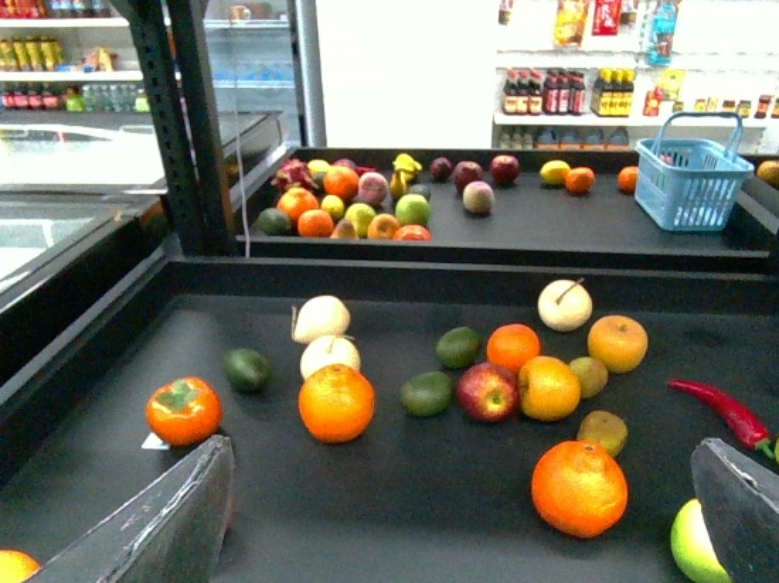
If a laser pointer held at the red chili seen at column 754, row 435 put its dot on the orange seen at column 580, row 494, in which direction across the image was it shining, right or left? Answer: left
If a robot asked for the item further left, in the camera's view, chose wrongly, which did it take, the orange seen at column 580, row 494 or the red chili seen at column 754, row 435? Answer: the red chili
